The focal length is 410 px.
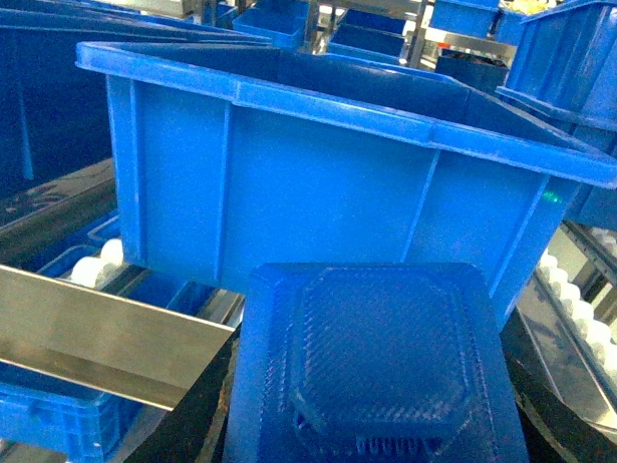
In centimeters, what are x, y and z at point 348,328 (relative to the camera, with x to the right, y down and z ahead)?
(0.7, 1.6, 6.6)

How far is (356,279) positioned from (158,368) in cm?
25.8

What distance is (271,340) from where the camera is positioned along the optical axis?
65mm

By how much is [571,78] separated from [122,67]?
63.9cm

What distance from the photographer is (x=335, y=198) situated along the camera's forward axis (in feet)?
0.879

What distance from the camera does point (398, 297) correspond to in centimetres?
6.9

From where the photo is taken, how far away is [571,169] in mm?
224

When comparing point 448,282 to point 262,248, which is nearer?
point 448,282

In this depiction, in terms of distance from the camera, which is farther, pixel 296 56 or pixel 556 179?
pixel 296 56

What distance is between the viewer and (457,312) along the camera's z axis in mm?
68

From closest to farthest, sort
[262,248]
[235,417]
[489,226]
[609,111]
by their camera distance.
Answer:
[235,417], [489,226], [262,248], [609,111]

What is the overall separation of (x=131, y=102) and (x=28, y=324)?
17.5 cm

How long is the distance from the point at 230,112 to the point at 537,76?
0.721m

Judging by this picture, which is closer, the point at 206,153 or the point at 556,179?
the point at 556,179

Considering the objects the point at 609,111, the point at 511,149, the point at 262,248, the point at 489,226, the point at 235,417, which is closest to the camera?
the point at 235,417

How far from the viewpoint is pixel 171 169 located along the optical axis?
285 millimetres

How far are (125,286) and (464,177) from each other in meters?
0.283

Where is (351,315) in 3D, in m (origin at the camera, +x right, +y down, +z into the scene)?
(0.007, 0.014, 0.067)

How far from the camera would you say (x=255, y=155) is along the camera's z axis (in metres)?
0.266

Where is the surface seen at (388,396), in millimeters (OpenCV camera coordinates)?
(12, 25, 61)

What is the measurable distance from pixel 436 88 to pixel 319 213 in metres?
0.464

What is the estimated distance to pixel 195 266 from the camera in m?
0.319

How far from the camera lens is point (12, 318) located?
0.290m
